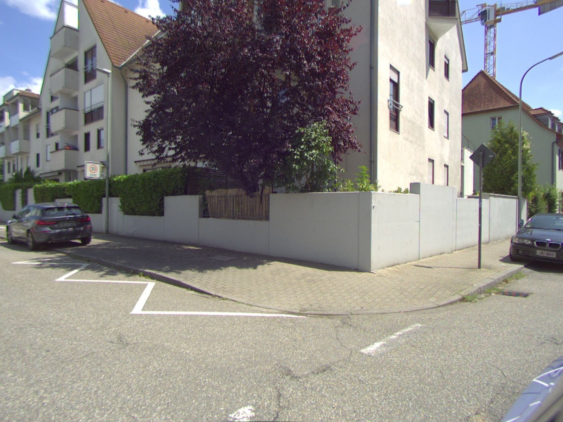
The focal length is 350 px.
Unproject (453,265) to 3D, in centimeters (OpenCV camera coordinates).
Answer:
(407, 125, 853)

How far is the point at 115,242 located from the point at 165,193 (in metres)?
2.34

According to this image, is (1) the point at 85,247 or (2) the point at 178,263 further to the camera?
(1) the point at 85,247

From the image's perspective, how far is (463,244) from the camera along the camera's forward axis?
12041 millimetres

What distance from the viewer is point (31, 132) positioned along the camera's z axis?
32969mm

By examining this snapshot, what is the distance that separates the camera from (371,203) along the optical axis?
7.69 metres

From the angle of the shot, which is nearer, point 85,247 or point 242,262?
point 242,262

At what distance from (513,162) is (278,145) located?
16834 mm

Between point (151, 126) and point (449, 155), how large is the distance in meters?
15.2

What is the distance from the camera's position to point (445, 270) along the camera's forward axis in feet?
26.2

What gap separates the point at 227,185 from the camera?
13.3 metres

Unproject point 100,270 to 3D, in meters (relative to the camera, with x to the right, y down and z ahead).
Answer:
(-4.08, 1.30, 7.69)

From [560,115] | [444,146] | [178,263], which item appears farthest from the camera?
[560,115]

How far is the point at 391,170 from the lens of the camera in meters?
12.4

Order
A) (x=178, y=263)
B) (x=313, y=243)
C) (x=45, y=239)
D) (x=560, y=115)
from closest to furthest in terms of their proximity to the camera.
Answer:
(x=178, y=263)
(x=313, y=243)
(x=45, y=239)
(x=560, y=115)

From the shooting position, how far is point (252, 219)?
985 cm

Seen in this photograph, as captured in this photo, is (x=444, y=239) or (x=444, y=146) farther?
(x=444, y=146)

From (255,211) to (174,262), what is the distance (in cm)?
281

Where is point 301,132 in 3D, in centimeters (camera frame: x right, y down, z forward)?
(44, -173, 797)

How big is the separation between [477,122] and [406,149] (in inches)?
893

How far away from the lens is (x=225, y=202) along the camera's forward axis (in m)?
10.7

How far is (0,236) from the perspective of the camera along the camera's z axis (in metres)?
14.5

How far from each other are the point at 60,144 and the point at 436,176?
79.5 feet
